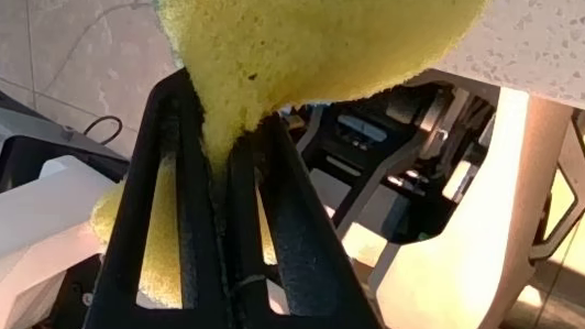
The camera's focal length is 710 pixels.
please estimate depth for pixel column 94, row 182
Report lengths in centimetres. 46.2 centimetres
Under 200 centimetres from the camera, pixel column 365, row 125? Yep
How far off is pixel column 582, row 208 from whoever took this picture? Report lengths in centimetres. 103.9 centimetres
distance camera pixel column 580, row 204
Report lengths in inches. 40.8 inches
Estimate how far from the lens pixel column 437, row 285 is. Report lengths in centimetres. 115.9 centimetres
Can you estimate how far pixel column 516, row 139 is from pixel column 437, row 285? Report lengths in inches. 11.2 inches
